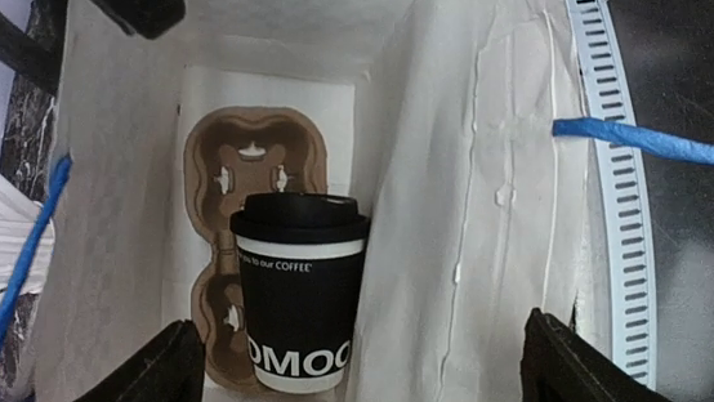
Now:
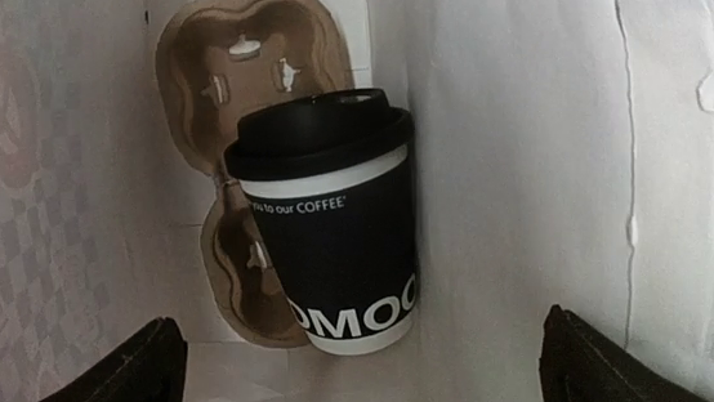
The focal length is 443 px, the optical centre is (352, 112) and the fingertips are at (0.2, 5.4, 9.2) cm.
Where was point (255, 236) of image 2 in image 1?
[235, 300]
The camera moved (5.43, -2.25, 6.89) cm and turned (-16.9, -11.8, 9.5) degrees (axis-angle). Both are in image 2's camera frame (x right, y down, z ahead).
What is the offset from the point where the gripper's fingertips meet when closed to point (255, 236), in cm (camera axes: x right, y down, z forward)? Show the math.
Same point in image 1: (235, 300)
Lens distortion: large, but it mostly cancels out here
Corrected for the turn = (235, 300) rotated by (16.9, 11.8, -9.5) degrees = (353, 164)
Shift in x = 353 − 255 = 98 px
Pixels from centre = 353 − 352 = 1 px
Depth = (focal length × move right − pixels from centre × move ahead) ÷ shift = (443 × 5.43 − 1 × 6.89) ÷ 98 = (2405.49 − 6.89) ÷ 98 = 2398.6 ÷ 98 = 24.5 cm
Right of the camera ≈ -5.6 cm
Down from the camera ≈ 7.2 cm
Offset = (right, down, depth) − fingertips = (-5.6, 7.2, 24.5) − (0.2, 5.4, 9.2) = (-5.8, 1.8, 15.3) cm
Between the fingers? no
